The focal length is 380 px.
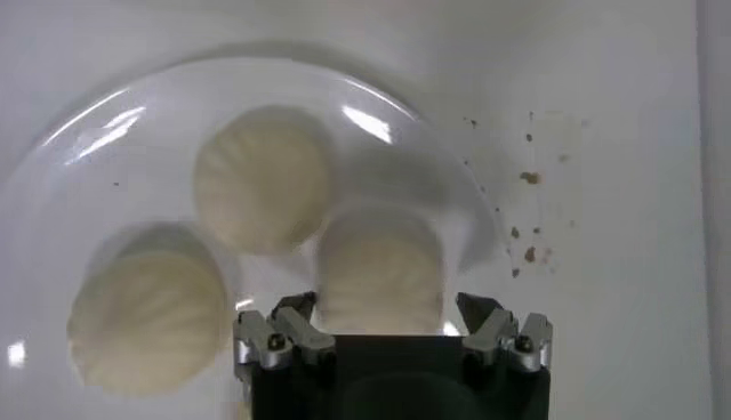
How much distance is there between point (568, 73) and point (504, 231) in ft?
0.411

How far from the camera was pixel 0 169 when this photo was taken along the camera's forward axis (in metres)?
0.216

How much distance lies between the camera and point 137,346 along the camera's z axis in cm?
20.8

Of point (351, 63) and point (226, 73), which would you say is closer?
point (226, 73)

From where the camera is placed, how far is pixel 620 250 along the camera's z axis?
0.278 m

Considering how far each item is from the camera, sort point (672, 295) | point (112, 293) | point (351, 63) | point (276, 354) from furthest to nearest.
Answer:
point (672, 295) → point (351, 63) → point (112, 293) → point (276, 354)

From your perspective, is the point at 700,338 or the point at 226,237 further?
the point at 700,338

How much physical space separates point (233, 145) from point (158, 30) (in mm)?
86

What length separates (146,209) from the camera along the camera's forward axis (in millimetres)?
224

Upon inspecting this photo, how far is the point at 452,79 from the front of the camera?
0.257 meters

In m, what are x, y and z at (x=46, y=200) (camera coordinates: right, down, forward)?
(-0.181, -0.006, 0.208)

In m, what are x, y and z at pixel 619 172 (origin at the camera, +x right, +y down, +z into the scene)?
(0.187, -0.029, 0.278)

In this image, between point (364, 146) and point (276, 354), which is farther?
point (364, 146)

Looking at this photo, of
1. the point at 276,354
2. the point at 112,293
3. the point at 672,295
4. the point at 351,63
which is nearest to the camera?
the point at 276,354

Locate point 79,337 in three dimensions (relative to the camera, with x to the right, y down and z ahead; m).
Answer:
(-0.164, 0.071, 0.209)

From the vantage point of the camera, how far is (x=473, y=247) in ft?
0.834

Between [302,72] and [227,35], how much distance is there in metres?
0.056

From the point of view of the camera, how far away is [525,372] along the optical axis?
144mm

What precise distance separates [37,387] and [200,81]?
0.196 m

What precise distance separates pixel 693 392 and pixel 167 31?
1.495 feet

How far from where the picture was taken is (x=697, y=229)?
0.948 feet

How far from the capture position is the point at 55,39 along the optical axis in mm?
220

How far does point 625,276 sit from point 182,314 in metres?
0.307
